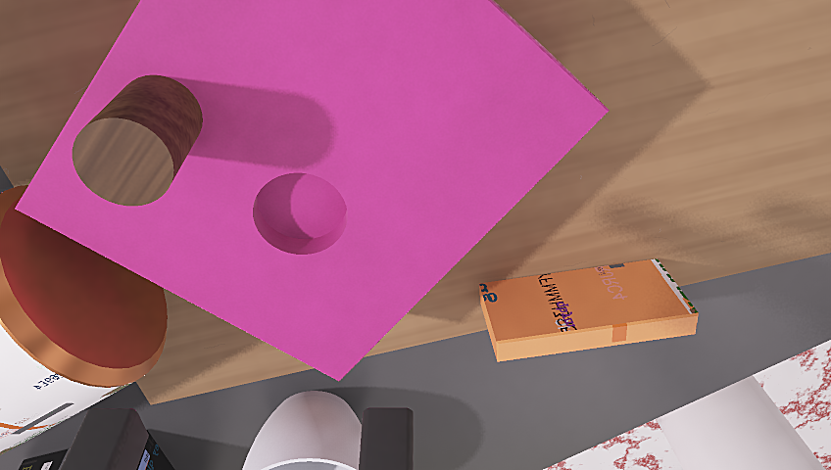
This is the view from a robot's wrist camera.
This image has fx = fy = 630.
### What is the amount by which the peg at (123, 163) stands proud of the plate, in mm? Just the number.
32

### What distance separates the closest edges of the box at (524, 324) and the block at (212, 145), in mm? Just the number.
40

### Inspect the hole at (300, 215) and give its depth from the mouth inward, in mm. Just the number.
9

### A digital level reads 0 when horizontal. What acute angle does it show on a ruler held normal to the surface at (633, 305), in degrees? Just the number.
0

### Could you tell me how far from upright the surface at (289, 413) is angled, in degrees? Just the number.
16

